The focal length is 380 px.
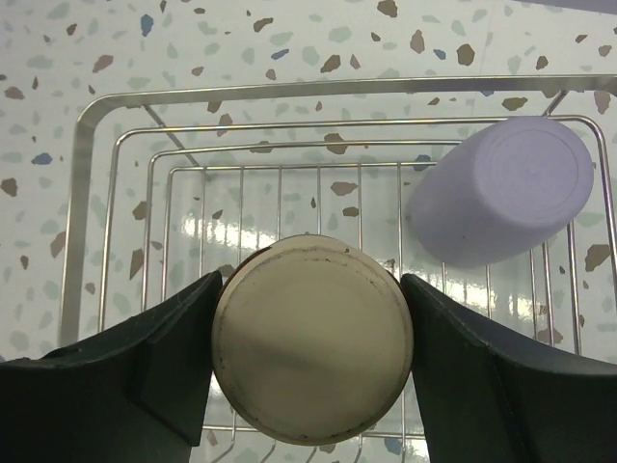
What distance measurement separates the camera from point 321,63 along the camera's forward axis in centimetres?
32.2

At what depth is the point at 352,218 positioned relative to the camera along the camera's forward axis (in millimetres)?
305

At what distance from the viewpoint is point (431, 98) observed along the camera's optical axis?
0.309 metres

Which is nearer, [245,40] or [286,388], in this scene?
[286,388]

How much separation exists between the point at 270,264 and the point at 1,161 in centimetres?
36.7

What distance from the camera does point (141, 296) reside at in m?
0.313

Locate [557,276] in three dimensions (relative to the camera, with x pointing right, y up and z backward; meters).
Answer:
(0.183, -0.030, -0.285)

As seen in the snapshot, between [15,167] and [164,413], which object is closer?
[164,413]

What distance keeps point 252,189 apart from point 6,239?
227 millimetres

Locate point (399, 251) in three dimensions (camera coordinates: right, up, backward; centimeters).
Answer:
(6.5, -1.1, -29.7)

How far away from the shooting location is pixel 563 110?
29.8cm

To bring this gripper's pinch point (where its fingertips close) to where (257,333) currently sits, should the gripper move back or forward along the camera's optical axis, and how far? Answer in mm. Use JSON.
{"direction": "back", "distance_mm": 40}

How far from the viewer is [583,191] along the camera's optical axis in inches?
6.40

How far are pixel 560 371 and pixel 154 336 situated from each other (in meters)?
0.079

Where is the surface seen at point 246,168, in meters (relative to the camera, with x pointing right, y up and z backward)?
(-0.058, 0.058, -0.317)

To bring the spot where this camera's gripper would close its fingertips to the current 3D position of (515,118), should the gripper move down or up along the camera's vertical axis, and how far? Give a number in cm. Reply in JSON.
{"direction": "up", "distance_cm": 7.2}

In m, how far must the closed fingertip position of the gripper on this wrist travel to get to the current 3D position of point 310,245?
0.041

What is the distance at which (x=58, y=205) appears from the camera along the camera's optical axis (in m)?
0.331

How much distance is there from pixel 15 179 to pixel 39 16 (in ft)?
0.517

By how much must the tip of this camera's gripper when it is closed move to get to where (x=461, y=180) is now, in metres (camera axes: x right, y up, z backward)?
(0.070, 0.044, -0.028)

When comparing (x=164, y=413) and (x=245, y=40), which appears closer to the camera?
(x=164, y=413)

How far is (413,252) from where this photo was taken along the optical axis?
0.975 ft

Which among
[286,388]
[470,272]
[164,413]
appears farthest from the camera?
[470,272]

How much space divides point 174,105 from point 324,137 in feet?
0.445

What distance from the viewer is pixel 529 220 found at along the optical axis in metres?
0.164

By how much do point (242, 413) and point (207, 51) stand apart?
12.59 inches

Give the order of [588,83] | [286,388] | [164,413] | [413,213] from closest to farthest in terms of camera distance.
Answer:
[164,413] < [286,388] < [588,83] < [413,213]
